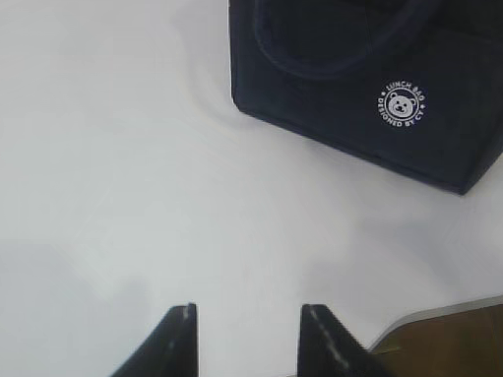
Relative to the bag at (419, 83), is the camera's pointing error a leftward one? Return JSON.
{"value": "yes"}

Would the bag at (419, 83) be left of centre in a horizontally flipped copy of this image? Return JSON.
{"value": "yes"}

